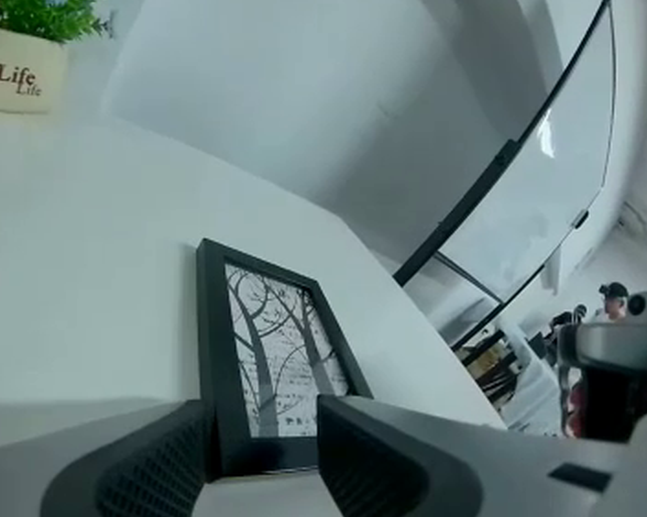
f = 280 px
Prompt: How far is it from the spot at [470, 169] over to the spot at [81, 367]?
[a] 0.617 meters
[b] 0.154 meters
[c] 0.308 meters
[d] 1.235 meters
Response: [d]

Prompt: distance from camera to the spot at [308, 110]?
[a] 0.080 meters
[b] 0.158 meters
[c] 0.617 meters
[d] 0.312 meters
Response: [c]

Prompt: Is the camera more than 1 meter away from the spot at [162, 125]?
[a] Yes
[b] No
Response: [b]

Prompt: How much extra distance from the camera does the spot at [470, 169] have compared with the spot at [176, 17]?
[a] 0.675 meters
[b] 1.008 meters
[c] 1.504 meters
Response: [a]

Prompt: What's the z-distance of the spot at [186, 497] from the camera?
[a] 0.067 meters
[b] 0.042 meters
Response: [a]

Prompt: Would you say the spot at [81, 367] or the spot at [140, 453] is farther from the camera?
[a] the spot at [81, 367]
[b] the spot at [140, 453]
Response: [a]

